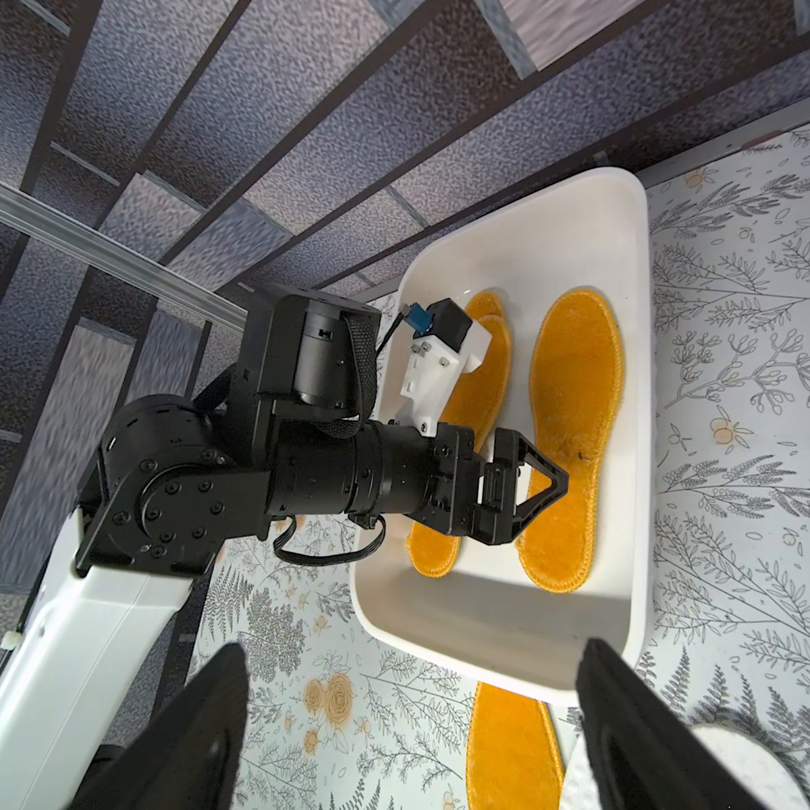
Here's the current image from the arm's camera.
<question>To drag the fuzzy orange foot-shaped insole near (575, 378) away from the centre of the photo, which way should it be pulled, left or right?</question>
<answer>right</answer>
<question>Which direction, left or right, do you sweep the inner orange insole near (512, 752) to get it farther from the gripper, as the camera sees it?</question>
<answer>right</answer>
